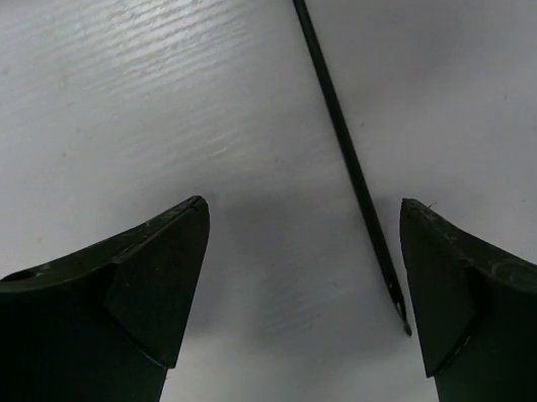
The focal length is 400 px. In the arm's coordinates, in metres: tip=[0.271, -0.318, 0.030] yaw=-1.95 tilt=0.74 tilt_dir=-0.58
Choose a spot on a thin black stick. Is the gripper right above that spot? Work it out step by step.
Thin black stick: at (344, 145)
Going straight down, the gripper lands at: (296, 195)
Offset right in the picture ~ 0.020 m
Offset up in the picture ~ 0.021 m
Picture right, in the arm's axes = (cos(yaw), sin(yaw)) = (cos(-1.95), sin(-1.95)) = (-0.370, -0.929)
Picture up, in the arm's axes = (-sin(yaw), cos(yaw)) = (0.929, -0.370)
Move = offset right * picture right + offset up * picture up = 0.020 * (-0.370, -0.929) + 0.021 * (0.929, -0.370) = (0.012, -0.026) m
Goal = tip + move = (0.271, -0.318) + (0.012, -0.026) = (0.283, -0.344) m
Length of the move = sqrt(0.012**2 + (-0.026)**2) = 0.029 m
Lined up (within 0.02 m)? 0.029 >= 0.02, so no
